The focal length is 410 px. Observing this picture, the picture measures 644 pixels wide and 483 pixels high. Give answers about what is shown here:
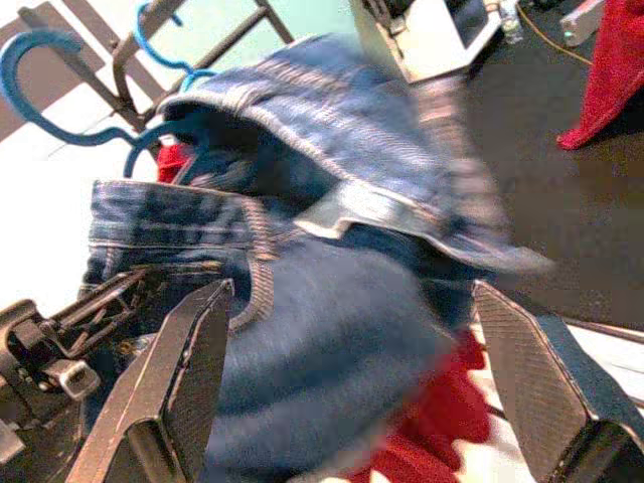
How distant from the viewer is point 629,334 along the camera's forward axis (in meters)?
0.750

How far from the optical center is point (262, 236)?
0.247 meters

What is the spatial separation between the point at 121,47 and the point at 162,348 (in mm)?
522

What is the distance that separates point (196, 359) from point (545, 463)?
7.0 cm

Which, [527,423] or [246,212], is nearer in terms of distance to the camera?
[527,423]

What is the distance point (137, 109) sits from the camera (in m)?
0.557

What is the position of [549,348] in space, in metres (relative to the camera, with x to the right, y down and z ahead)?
(0.044, 0.022, 0.078)

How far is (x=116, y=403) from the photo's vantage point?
69 mm

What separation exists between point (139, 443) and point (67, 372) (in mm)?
161

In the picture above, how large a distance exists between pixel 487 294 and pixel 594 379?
0.037 meters

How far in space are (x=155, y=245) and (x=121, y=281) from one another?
0.027 metres

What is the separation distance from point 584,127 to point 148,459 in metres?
1.290

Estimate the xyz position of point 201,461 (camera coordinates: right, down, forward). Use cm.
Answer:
(-2.4, 4.5, 8.1)

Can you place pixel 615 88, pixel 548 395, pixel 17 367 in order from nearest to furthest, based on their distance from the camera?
pixel 548 395
pixel 17 367
pixel 615 88

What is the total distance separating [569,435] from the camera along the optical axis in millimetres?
70

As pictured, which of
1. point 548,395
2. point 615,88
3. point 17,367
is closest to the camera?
point 548,395

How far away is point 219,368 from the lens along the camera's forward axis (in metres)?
0.094

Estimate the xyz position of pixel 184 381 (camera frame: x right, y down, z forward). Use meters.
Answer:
(-0.025, 0.027, 0.075)

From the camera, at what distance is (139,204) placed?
0.734 feet

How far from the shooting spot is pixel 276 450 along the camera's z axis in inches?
8.71

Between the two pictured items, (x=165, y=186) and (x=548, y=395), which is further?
(x=165, y=186)

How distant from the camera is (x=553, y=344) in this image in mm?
79

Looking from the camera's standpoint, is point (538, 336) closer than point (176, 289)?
Yes
